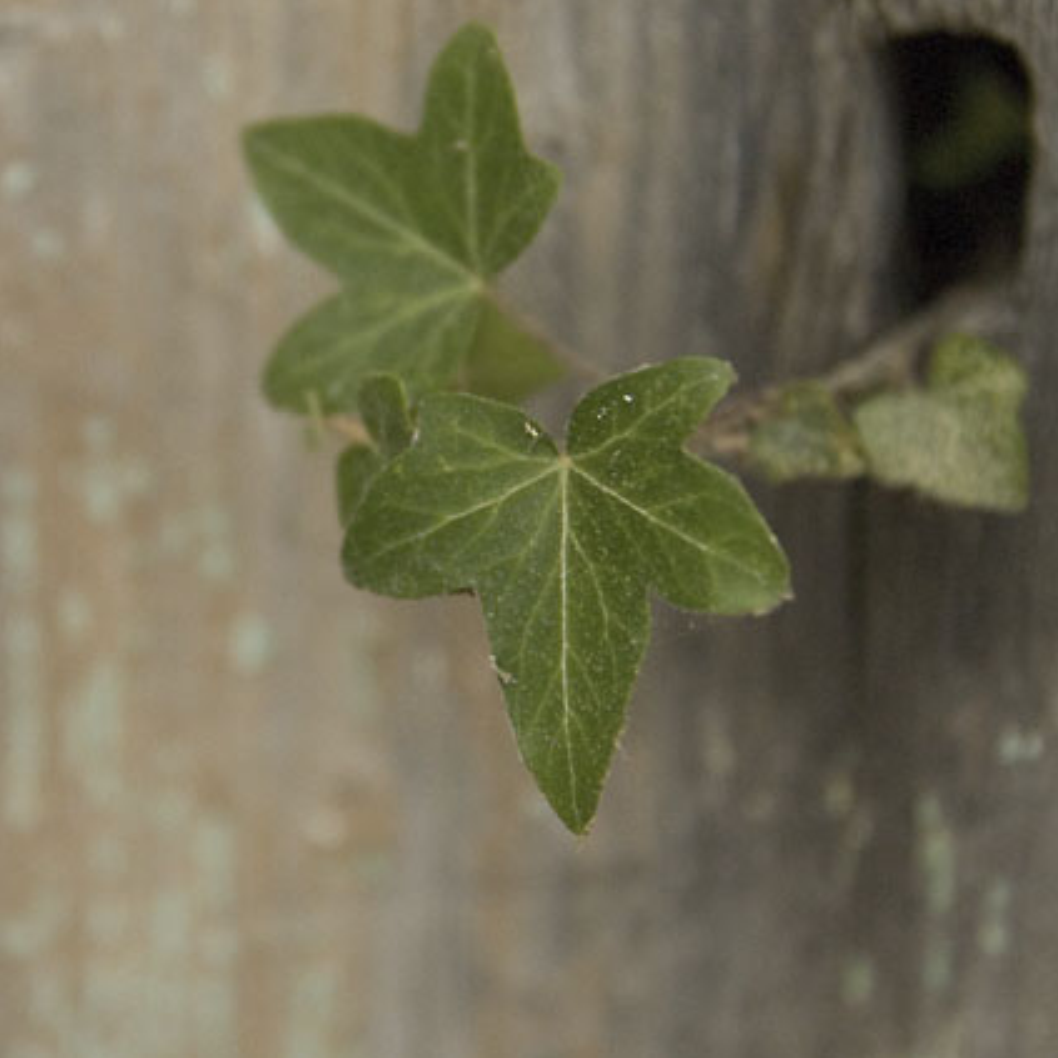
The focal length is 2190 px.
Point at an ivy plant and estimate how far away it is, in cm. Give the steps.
Pixel: (619, 438)
Endpoints: (243, 146), (1016, 506)
Apparent span = sqrt((1016 - 243)^2 + (506 - 146)^2) = 853 px
Actual span ≈ 7.9 cm
Depth = focal length * actual span / apparent span = 2190 * 7.9 / 853 = 20.3 cm
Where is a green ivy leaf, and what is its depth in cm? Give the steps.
Pixel: (566, 549)
Endpoints: (496, 669), (701, 363)
Apparent span = sqrt((701 - 496)^2 + (669 - 363)^2) = 368 px
Actual span ≈ 3.2 cm
Depth = focal length * actual span / apparent span = 2190 * 3.2 / 368 = 19.0 cm
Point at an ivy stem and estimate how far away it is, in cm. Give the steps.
Pixel: (859, 366)
Endpoints: (689, 446), (1004, 296)
Apparent span = sqrt((1004 - 689)^2 + (446 - 296)^2) = 349 px
Actual span ≈ 3.5 cm
Depth = focal length * actual span / apparent span = 2190 * 3.5 / 349 = 22.0 cm
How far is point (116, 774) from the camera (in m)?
0.248
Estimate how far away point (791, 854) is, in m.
0.240
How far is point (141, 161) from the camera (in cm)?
23.5
